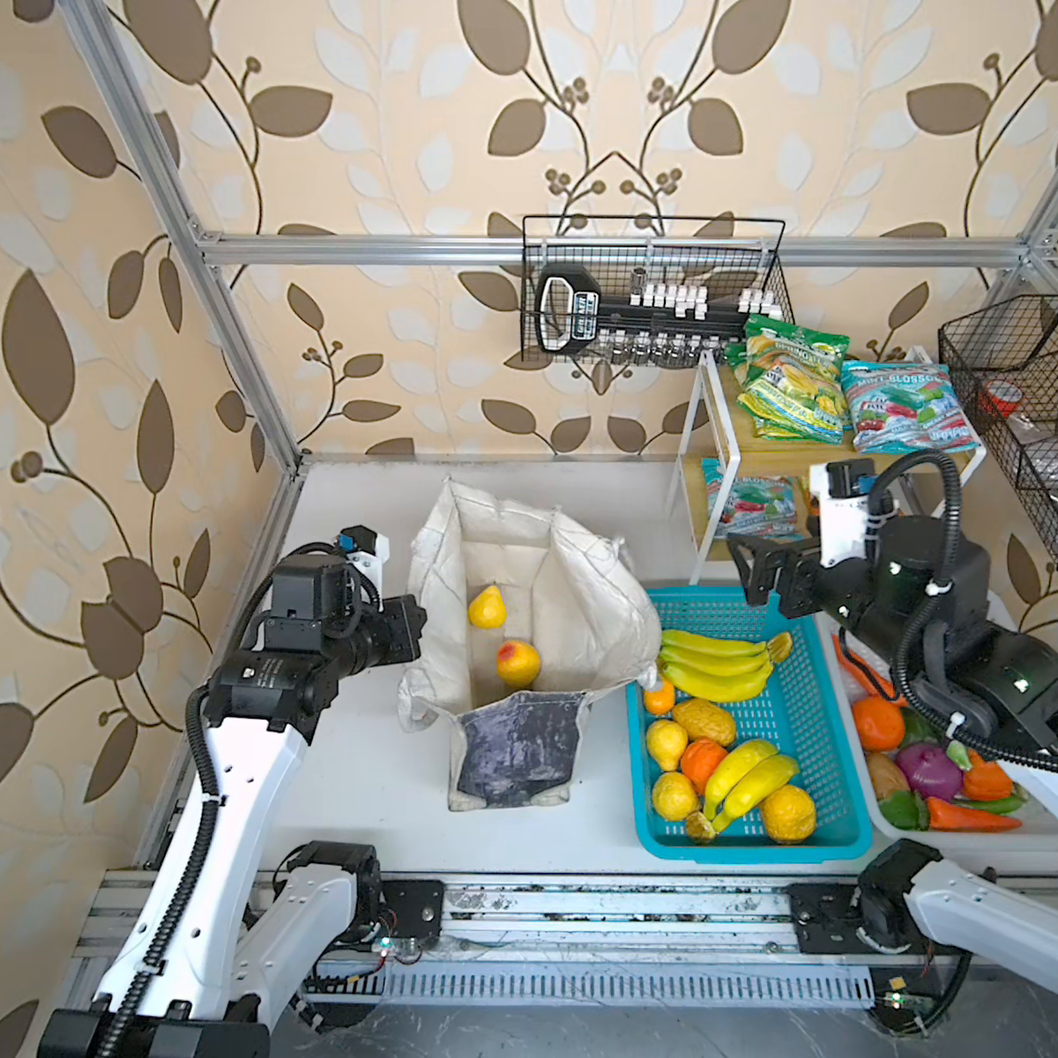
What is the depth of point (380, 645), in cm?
64.5
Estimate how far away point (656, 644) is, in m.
0.76
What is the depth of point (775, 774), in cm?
78.6
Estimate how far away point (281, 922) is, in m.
0.55
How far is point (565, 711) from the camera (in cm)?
70.3
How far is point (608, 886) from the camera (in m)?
0.79
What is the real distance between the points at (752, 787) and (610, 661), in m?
0.23
